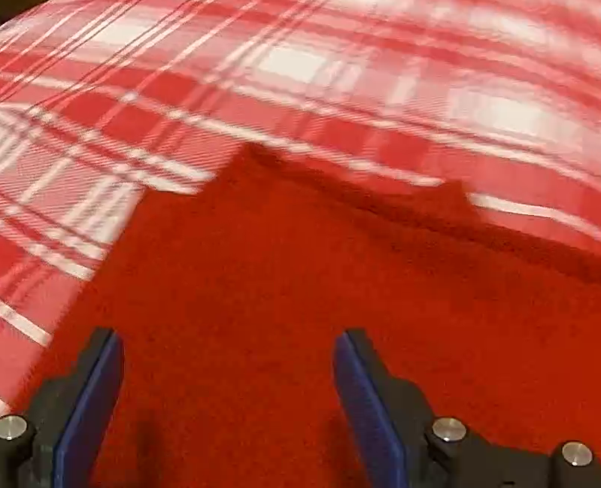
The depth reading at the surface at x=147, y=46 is 0.334 m.
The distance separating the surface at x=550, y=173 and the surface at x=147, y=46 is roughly 0.309 m.
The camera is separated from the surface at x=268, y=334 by 0.185 m.
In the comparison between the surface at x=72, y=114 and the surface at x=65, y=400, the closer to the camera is the surface at x=65, y=400.
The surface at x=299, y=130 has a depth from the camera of 0.268 m.
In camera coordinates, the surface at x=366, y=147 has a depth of 0.258 m.
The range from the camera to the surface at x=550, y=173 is 0.245 m.
